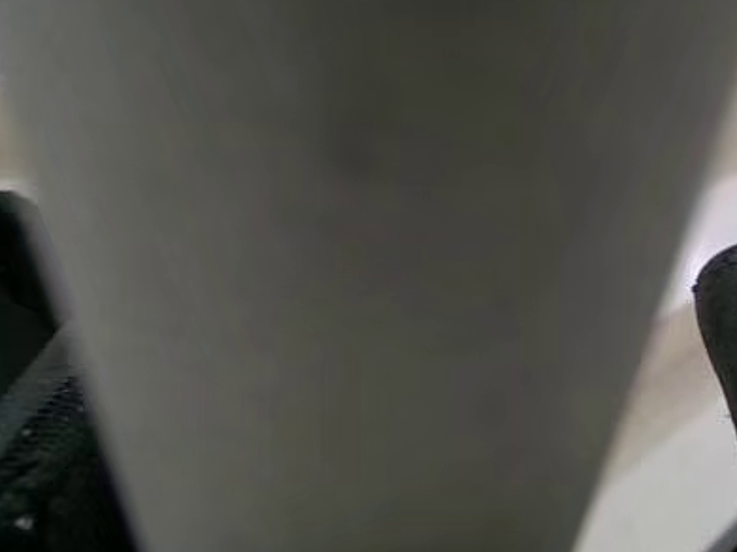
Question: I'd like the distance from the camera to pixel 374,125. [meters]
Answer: 0.045 meters

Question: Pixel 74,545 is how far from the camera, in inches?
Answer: 2.6 inches

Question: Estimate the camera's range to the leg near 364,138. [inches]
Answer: 1.8 inches

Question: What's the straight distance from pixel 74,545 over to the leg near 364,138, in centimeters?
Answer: 4.3 centimeters

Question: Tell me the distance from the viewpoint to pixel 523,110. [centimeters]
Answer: 4.6 centimeters

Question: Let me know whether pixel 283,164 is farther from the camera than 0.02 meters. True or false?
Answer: true

